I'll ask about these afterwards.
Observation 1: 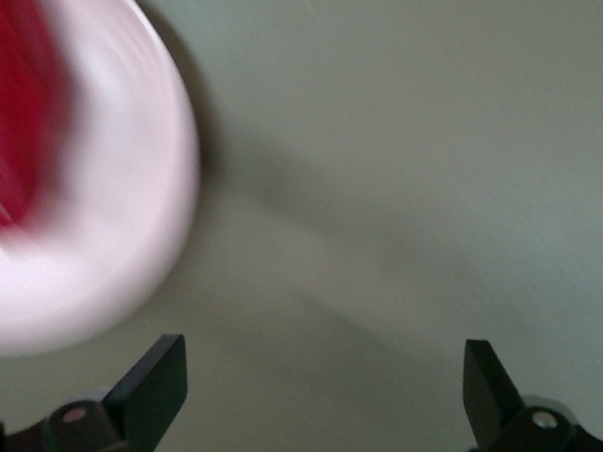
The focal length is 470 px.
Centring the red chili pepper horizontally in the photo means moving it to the right.
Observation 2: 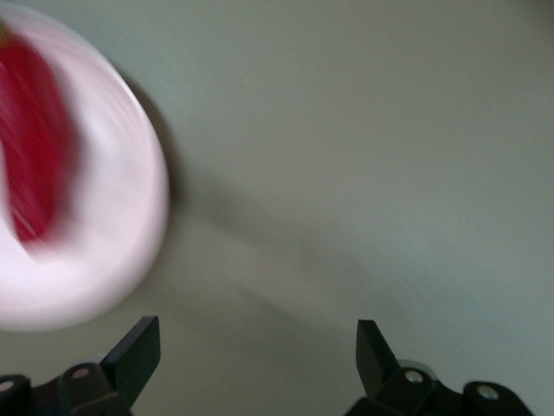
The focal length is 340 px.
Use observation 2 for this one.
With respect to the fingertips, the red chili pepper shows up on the left side of the frame.
